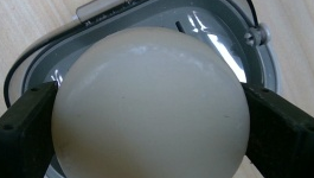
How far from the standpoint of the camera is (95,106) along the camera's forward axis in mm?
76

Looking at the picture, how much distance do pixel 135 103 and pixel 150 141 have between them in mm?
13

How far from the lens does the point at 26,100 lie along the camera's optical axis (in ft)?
0.256

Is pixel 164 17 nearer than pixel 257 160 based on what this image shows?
No

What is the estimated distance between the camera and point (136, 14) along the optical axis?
0.482 ft

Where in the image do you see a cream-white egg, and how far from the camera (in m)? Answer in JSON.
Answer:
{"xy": [150, 118], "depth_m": 0.078}

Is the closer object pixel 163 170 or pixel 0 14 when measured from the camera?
pixel 163 170

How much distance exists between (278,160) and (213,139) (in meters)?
0.019

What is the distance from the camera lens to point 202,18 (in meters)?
0.155

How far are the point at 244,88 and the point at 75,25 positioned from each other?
0.330ft

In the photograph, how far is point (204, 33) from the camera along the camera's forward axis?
0.157 m

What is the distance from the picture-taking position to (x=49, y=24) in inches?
6.10

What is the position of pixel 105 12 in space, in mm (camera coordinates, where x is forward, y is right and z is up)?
(146, -31, 45)

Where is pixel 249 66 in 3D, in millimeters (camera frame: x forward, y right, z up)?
(166, 56, 14)

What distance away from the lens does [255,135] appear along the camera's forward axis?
0.298 feet

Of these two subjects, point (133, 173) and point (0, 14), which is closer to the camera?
point (133, 173)

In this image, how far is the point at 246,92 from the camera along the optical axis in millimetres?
96

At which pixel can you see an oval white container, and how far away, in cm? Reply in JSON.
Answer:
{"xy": [229, 1], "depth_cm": 15.2}

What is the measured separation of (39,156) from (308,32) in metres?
0.180
